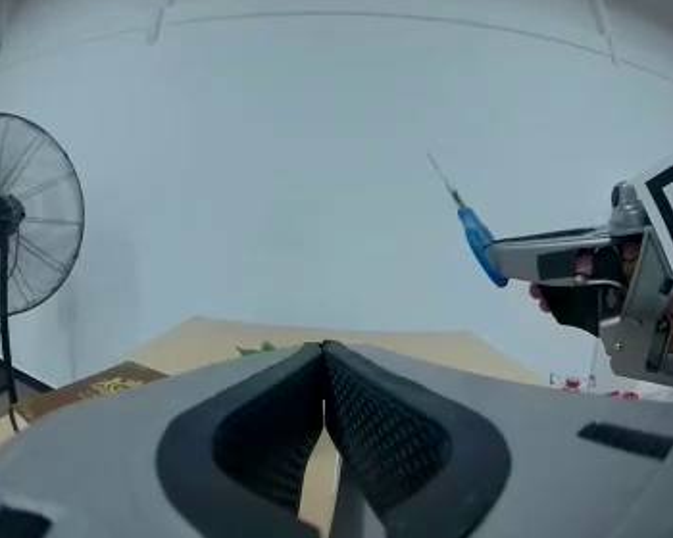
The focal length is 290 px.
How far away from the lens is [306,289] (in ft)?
3.75

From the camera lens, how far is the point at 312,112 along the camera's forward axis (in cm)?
106.0

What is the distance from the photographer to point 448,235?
1136mm

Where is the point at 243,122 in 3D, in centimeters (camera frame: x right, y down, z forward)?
(-38.6, -60.1, 105.7)

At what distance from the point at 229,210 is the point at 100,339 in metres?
0.90

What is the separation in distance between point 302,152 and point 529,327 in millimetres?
1232

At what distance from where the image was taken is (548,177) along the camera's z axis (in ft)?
3.68

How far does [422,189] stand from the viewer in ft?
3.65

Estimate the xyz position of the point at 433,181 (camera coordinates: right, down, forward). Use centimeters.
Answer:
(39.6, -33.9, 110.9)

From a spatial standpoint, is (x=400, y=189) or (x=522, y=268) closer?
(x=522, y=268)

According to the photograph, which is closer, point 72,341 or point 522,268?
point 522,268

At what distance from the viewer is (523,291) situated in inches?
46.22

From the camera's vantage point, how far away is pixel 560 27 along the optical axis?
3.377 ft

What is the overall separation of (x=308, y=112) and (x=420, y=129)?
1.540 ft

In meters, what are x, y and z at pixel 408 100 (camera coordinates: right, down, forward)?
(0.317, -0.686, 1.065)

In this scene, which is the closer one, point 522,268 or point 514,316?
point 522,268

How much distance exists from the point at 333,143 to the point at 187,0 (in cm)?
114.0

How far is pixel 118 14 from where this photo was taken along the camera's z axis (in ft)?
3.10

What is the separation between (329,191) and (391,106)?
44.5cm

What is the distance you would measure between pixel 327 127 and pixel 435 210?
0.55 m

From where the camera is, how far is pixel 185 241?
1.11 meters
